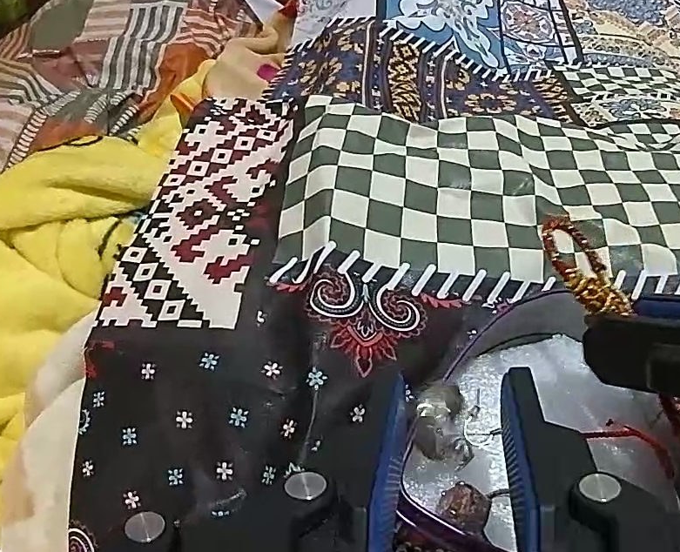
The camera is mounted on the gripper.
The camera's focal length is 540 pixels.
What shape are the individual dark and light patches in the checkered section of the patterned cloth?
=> Roughly square
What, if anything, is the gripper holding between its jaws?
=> The gripper does not appear to be holding anything, as its jaws are open above a container with small items in it.
Please tell me the depth of the yellow blanket seen at (2, 299) as seen from the camera. I need it in cm. Round it.
=> Measured from the camera, the yellow blanket seen at (2, 299) is 25 centimetres away.
How far back from the lens is the spot at (35, 402)? I need it in cm. Round it.
=> From where the picture was taken, the spot at (35, 402) is about 20 centimetres away.
Where along the depth axis is the spot seen at (561, 384), counting from the camera? I need it in cm. Round it.
=> In camera coordinates, the spot seen at (561, 384) has a depth of 16 centimetres.
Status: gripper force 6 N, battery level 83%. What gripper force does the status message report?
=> 6 N
For this photo, is the spot at (648, 387) or the spot at (132, 214) closer to the camera?
=> Of the spot at (648, 387) and the spot at (132, 214), the lower depth value goes to the spot at (648, 387).
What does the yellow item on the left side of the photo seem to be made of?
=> It seems to be made of a soft, plush fabric.
